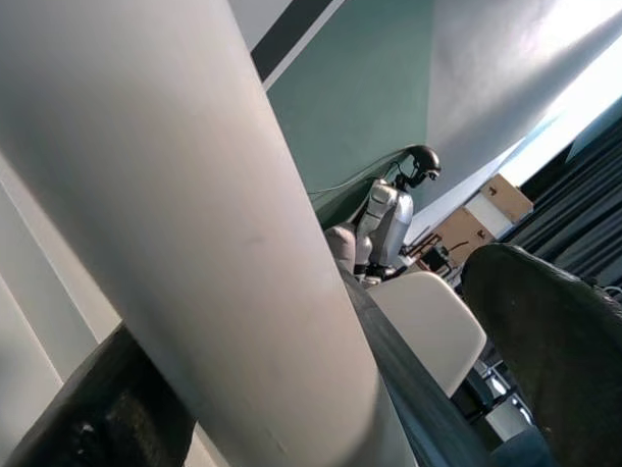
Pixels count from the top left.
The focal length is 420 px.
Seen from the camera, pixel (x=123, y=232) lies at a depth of 5.3 cm.
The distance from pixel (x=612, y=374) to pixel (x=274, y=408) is 5.0 cm.
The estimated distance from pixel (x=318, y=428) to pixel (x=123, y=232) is 4.0 cm.
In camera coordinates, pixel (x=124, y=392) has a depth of 5.9 cm.
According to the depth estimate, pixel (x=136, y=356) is 6.3 cm from the camera.
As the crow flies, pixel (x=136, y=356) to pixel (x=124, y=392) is 0.6 cm.
